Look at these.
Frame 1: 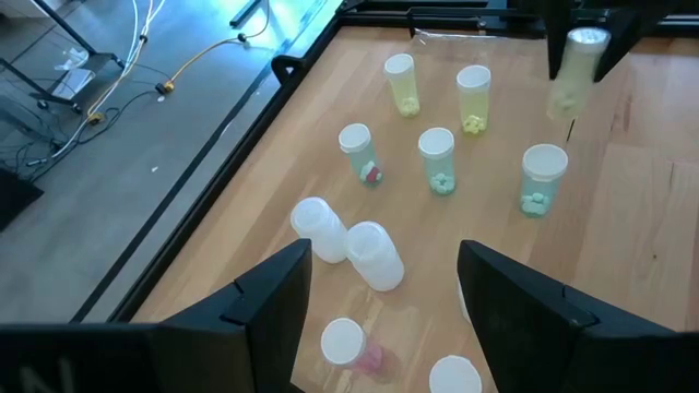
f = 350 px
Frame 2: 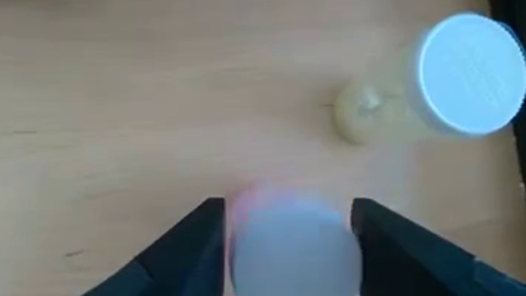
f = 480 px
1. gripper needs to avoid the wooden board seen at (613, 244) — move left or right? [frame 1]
left
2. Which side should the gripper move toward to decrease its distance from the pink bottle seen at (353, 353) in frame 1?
left
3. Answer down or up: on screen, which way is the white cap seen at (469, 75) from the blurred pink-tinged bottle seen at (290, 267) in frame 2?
up
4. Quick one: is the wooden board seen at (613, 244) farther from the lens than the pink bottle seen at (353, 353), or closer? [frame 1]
farther
